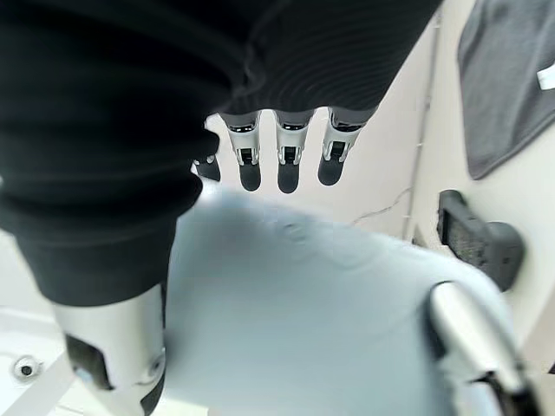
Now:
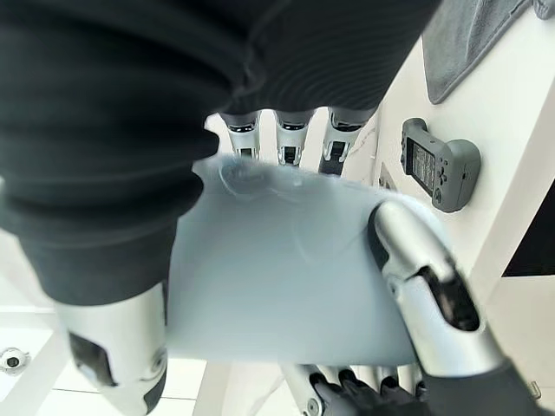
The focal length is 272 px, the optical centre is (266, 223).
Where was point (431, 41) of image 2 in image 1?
[471, 119]
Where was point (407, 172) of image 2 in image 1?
[443, 242]
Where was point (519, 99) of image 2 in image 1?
out of view
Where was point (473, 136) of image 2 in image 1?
[516, 220]
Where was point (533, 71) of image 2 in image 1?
out of view
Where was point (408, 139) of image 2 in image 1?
[445, 211]
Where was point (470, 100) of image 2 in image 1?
[512, 184]
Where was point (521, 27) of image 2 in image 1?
out of view
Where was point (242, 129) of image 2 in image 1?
on the gripper
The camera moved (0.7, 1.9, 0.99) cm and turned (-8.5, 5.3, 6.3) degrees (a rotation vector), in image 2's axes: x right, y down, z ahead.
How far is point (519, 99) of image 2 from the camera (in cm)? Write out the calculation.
Same point in image 1: out of view, so can't triangulate
Depth ≈ 22.5 cm
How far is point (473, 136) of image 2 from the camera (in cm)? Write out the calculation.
Same point in image 1: (516, 220)
Lens distortion: small
With the camera's turn undone = (516, 220) rotated by (8.5, -5.3, -6.3) degrees = (473, 156)
Shift in y = 156 − 136 = 20 px
Pixels from centre = 156 − 223 = -67 px
Depth = (focal length × move down − pixels from centre × move ahead) ÷ shift = (272 × 1.9 − (-67) × 0.99) ÷ 20 = (516.8 − (-66.33)) ÷ 20 = 583.13 ÷ 20 = 29.2 cm
